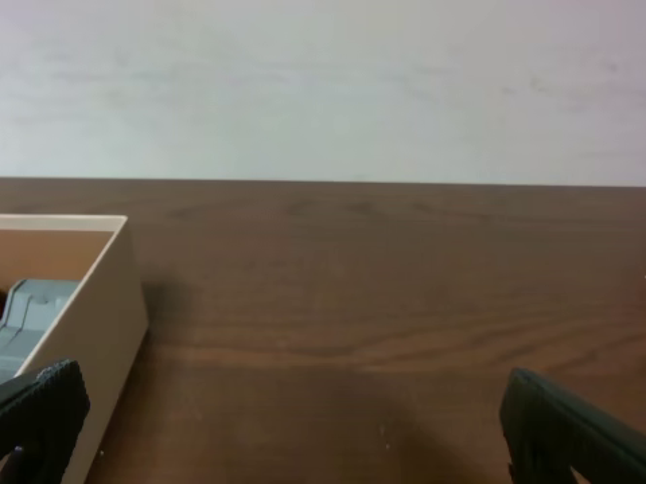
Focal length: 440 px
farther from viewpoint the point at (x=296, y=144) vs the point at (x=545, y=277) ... The point at (x=296, y=144)
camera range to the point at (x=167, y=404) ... 28.4 cm
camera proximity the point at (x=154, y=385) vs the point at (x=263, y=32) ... The point at (x=154, y=385)
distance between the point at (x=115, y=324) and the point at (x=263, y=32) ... 38.3 cm
